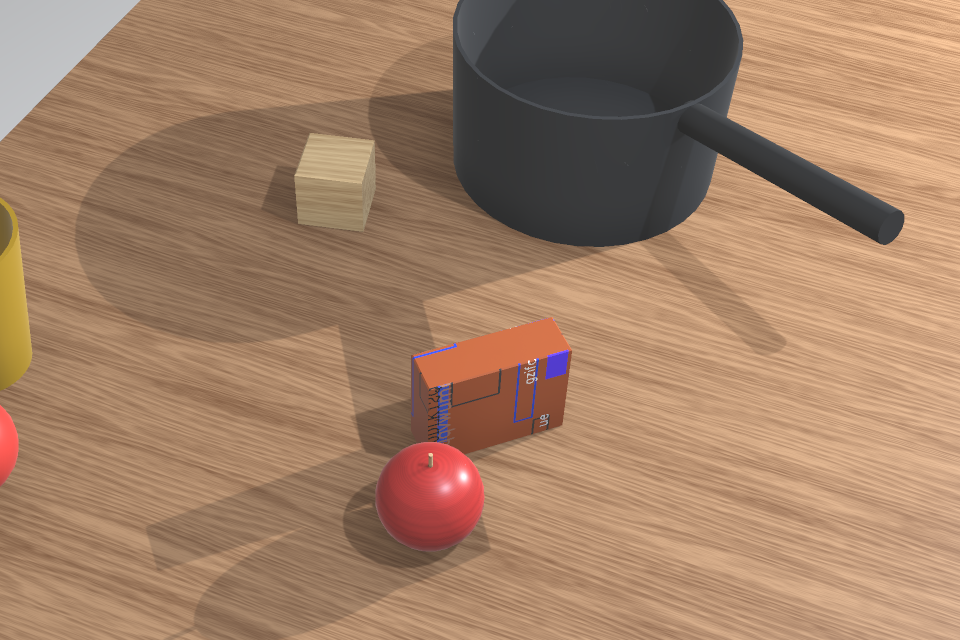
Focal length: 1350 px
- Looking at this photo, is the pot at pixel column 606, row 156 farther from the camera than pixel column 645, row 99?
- no
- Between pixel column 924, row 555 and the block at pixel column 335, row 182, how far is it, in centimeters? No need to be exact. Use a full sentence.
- Taking depth into account, the block at pixel column 335, row 182 and pixel column 924, row 555 are 44 centimeters apart.
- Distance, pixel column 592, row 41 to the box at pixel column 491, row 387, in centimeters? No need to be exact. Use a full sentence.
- The vector from pixel column 592, row 41 to the box at pixel column 491, row 387 has a length of 38 centimeters.
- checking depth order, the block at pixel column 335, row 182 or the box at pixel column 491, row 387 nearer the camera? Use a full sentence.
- Between the box at pixel column 491, row 387 and the block at pixel column 335, row 182, the nearer to the camera turns out to be the box.
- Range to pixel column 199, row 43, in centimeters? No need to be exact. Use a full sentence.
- The depth of pixel column 199, row 43 is 109 centimeters.
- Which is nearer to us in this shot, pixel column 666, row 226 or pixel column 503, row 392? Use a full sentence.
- Of pixel column 666, row 226 and pixel column 503, row 392, the lower depth value goes to pixel column 503, row 392.
